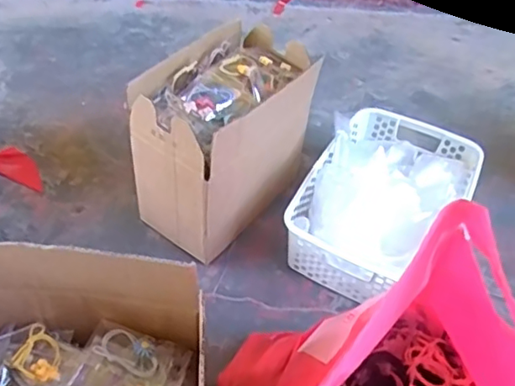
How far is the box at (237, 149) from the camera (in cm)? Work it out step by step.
Edges: (208, 31), (208, 264)
Actual size ~ 31.6 cm
Apparent size = 264 - 31 = 233 px
Focal length ~ 570 px
Distance = focal length * actual size / apparent size = 570 * 31.6 / 233 = 77.3 cm
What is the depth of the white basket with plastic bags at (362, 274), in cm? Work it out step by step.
Edges: (436, 126), (309, 279)
Actual size ~ 27.5 cm
Apparent size = sqrt((436 - 309)**2 + (279 - 126)**2) = 199 px
Distance = focal length * actual size / apparent size = 570 * 27.5 / 199 = 78.8 cm
